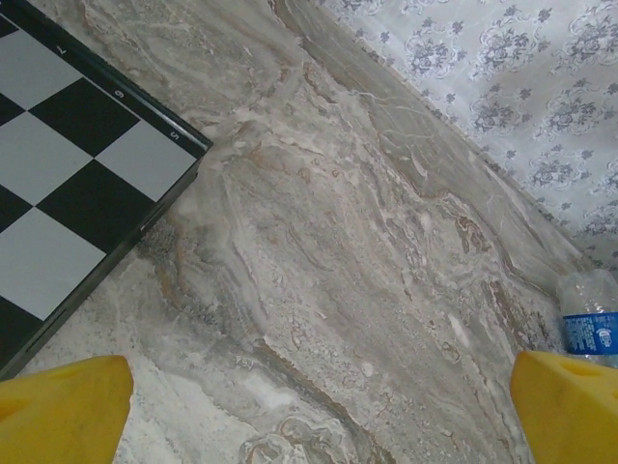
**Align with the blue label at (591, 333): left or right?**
right

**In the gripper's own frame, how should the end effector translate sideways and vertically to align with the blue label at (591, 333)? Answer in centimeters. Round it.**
right 28 / down 19

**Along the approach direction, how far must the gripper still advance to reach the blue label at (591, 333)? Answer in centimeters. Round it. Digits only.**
24

